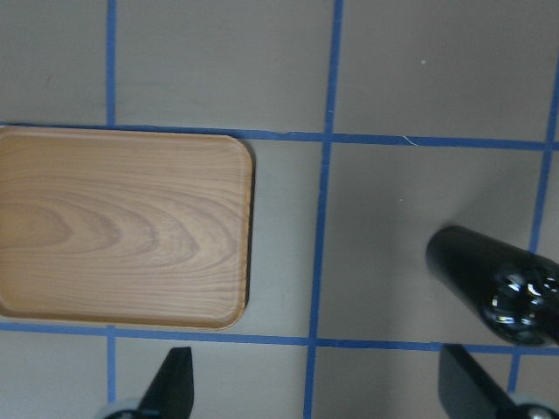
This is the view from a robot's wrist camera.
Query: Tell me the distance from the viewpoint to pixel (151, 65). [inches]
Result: Maybe 17.6 in.
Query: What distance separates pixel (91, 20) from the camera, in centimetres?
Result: Maybe 44.2 cm.
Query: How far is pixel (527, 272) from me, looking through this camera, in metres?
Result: Depth: 0.315 m.
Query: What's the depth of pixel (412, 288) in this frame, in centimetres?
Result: Looks like 47.5 cm.
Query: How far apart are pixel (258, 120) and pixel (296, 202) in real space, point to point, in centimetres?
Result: 10.1 cm
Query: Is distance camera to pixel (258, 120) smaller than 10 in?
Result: No.
